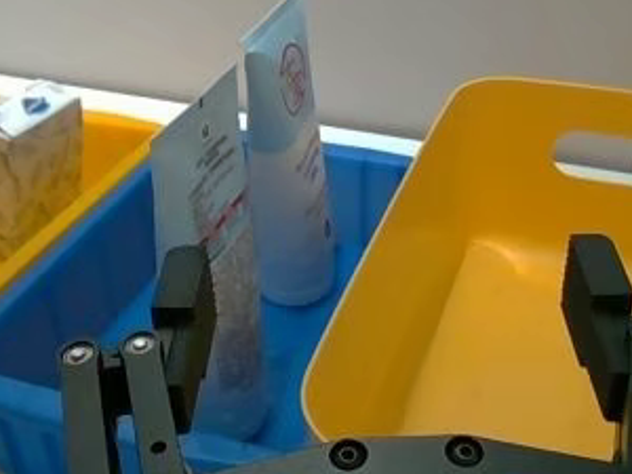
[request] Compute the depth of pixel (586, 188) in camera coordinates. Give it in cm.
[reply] 50.1 centimetres from the camera.
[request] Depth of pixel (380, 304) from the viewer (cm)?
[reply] About 36.5 centimetres.
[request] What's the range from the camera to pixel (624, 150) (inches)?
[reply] Pixel (624, 150) sits about 24.7 inches away.
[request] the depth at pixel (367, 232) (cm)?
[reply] The depth is 53.2 centimetres.
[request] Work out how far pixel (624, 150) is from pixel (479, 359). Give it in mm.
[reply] Around 259 millimetres, point to point.
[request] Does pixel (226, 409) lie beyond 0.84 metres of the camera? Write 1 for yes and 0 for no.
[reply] 0
